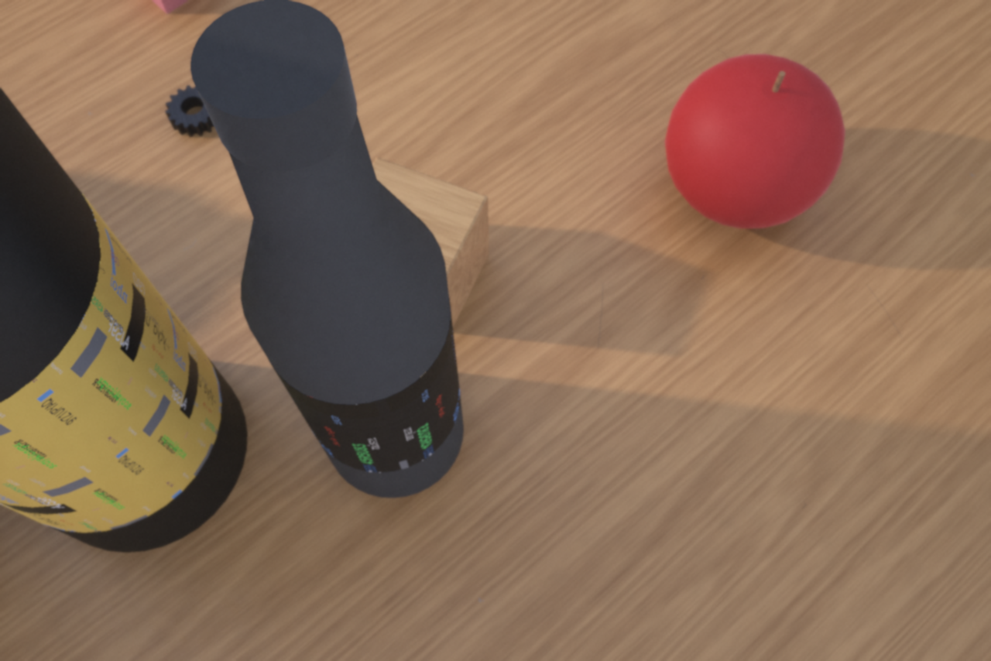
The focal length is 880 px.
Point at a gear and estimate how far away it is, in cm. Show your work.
Pixel: (181, 110)
Edges: (177, 92), (196, 133)
Span in the image = √((196 − 177)² + (133 − 92)²) = 45 px
True span ≈ 2.4 cm
Depth = focal length × true span ÷ span in the image = 880 × 2.4 ÷ 45 = 46.9 cm
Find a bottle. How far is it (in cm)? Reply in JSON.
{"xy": [332, 252], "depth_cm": 21.2}
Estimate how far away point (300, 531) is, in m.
0.364
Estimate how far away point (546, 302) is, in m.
0.408
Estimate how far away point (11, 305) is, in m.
0.205
